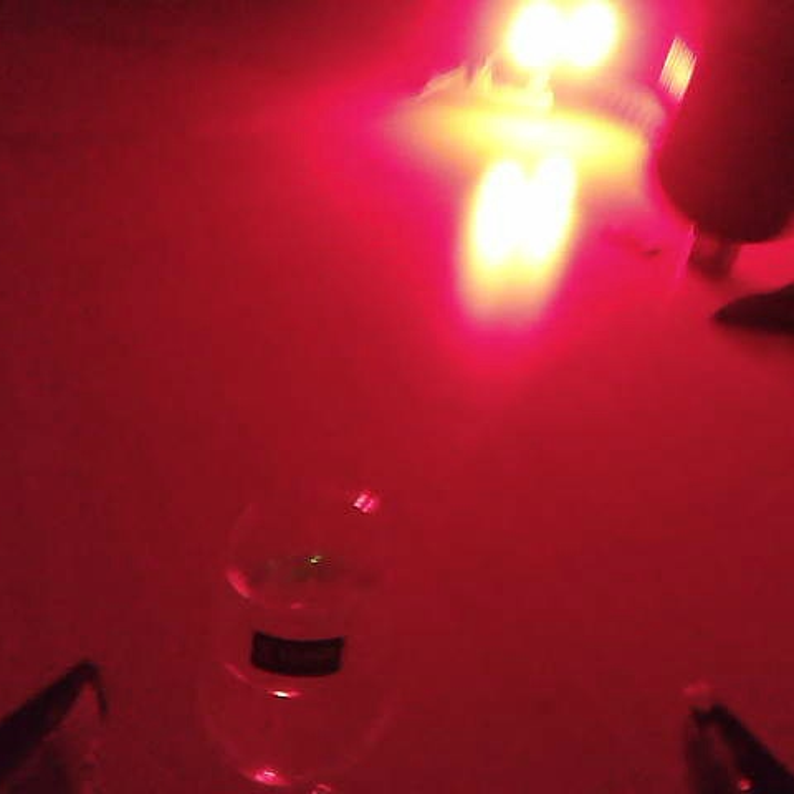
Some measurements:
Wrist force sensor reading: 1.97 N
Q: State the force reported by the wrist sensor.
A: 1.97 N
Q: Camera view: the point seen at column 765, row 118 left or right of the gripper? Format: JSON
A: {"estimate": "right"}
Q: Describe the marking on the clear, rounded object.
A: It has a small dark rectangular patch, like a label, on it.
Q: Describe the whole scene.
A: A surface is bathed in deep red light, with a very bright glow and its reflection near the top. A clear, rounded object sits toward the bottom left, between the dark tips of what look like gripper fingers. A dark, rounded shape is partly visible at the upper right.
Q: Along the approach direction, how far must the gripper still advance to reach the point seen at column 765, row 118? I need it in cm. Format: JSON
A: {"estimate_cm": 18.0}
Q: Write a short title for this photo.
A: Clear object under red light
